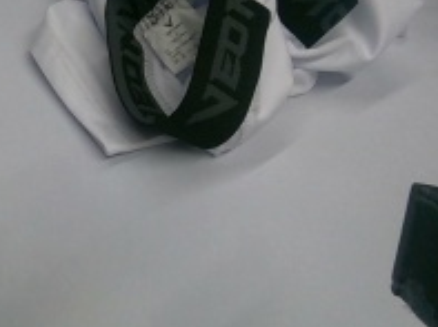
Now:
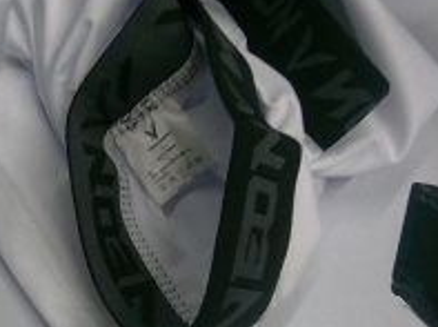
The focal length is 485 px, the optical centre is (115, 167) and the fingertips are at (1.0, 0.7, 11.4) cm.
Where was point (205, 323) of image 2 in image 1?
[190, 107]
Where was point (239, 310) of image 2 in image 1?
[218, 106]
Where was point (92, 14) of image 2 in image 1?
out of view
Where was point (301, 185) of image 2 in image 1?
[271, 42]
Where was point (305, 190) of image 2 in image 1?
[278, 51]
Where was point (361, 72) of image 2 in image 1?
out of view
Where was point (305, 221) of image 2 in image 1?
[278, 70]
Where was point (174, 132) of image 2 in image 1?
[185, 22]
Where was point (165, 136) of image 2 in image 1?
[178, 25]
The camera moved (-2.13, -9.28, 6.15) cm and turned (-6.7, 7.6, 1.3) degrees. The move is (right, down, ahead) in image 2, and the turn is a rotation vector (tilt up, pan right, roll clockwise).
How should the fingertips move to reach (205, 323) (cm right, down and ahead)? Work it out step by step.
In image 1: (190, 107)
Lens distortion: small
Without the rotation = (190, 107) rotated by (6.7, -7.6, -1.3) degrees = (124, 48)
Disparity in y = 48 - 323 = -275 px
Pixels from centre = 48 - 167 = -119 px
Depth = (focal length * move down - pixels from centre * move ahead) / disparity = (485 * (-9.28) - (-119) * 6.15) / (-275) = (-4500.8 - (-731.85)) / (-275) = -3768.95 / (-275) = 13.7 cm
Right of the camera = (x - centre x) * depth / focal length = (205 - 115) * 13.7 / 485 = 2.5 cm
Down from the camera = (y - centre y) * depth / focal length = (323 - 167) * 13.7 / 485 = 4.4 cm
From the fingertips = (right, down, depth) - fingertips = (2.5, 4.4, 13.7) - (1.0, 0.7, 11.4) = (1.5, 3.7, 2.3) cm
Between the fingers? no
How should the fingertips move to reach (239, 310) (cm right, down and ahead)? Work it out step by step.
In image 1: (218, 106)
Lens distortion: small
Without the rotation = (218, 106) rotated by (6.7, -7.6, -1.3) degrees = (152, 47)
Disparity in y = 47 - 310 = -263 px
Pixels from centre = 47 - 167 = -120 px
Depth = (focal length * move down - pixels from centre * move ahead) / disparity = (485 * (-9.28) - (-120) * 6.15) / (-263) = (-4500.8 - (-738)) / (-263) = -3762.8 / (-263) = 14.3 cm
Right of the camera = (x - centre x) * depth / focal length = (239 - 115) * 14.3 / 485 = 3.7 cm
Down from the camera = (y - centre y) * depth / focal length = (310 - 167) * 14.3 / 485 = 4.2 cm
From the fingertips = (right, down, depth) - fingertips = (3.7, 4.2, 14.3) - (1.0, 0.7, 11.4) = (2.7, 3.5, 2.9) cm
Between the fingers? no
